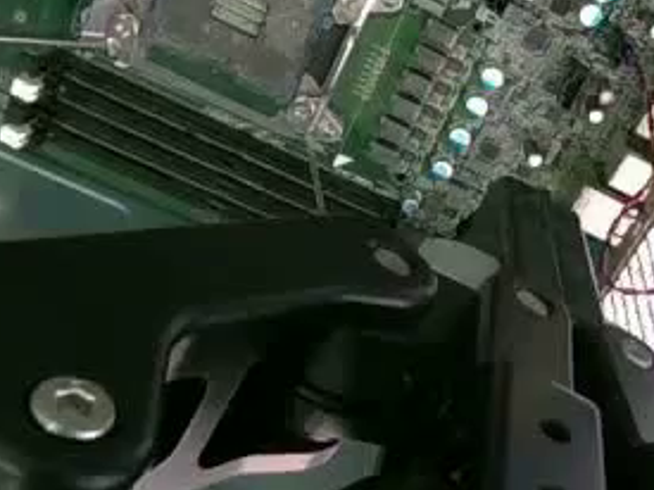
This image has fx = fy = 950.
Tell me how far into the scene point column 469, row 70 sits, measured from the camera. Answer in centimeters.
34.7 cm

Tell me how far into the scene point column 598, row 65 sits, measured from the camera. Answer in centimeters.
33.9 cm

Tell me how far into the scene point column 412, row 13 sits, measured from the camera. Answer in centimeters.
34.1 cm

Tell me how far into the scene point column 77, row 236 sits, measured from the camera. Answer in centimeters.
10.0 cm

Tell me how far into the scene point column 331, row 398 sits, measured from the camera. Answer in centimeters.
11.2 cm

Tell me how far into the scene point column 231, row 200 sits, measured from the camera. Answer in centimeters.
38.8 cm

